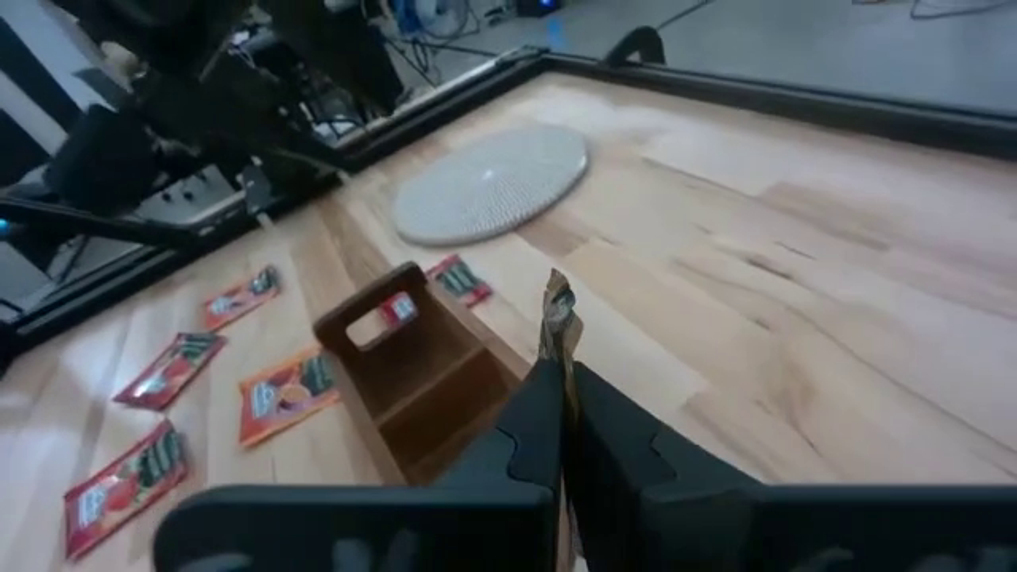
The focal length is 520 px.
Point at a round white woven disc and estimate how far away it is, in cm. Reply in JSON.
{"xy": [499, 180], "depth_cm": 47.6}
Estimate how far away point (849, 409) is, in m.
0.218
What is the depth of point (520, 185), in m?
0.455
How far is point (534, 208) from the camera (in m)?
0.416
